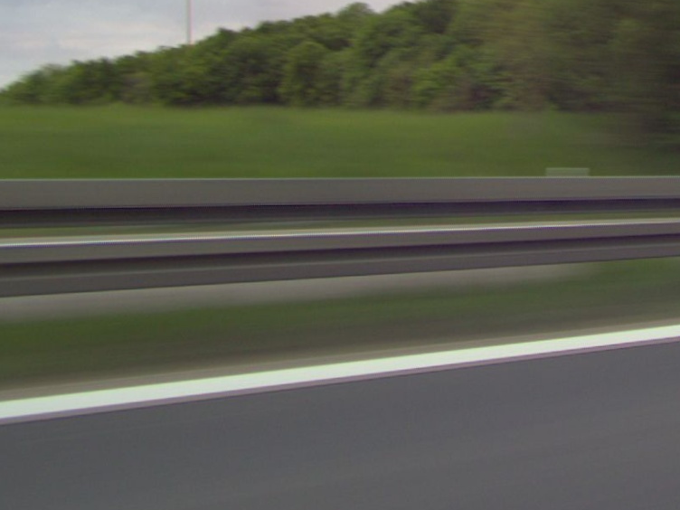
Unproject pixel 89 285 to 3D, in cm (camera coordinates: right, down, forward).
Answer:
(-156, 16, 636)

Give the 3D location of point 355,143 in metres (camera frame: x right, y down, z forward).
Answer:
(0.48, -3.16, 26.72)

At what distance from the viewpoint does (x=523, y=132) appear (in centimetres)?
2946

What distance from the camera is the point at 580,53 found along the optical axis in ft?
110

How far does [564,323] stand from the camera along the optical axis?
23.9 feet

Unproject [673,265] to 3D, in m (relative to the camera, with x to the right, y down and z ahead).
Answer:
(3.64, 0.16, 9.41)

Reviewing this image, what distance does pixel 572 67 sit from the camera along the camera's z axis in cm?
3047

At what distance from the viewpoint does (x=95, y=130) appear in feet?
82.1

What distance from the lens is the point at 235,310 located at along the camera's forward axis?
798 cm

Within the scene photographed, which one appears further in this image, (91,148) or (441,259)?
(91,148)

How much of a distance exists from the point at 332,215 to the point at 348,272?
6.86ft

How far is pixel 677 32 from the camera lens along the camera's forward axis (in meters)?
30.3

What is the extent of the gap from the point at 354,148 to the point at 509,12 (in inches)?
302

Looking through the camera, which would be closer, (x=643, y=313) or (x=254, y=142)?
(x=643, y=313)

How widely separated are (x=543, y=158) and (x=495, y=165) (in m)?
1.86

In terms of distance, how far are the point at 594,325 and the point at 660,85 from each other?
28127mm

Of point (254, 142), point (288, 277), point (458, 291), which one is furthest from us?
point (254, 142)

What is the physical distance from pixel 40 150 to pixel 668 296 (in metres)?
18.6

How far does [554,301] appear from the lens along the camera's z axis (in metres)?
8.42

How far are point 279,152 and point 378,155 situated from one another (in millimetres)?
2859

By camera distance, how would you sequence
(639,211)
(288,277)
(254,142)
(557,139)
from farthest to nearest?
1. (557,139)
2. (254,142)
3. (639,211)
4. (288,277)

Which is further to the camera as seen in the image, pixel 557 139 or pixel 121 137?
pixel 557 139

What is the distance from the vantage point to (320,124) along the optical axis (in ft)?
90.6
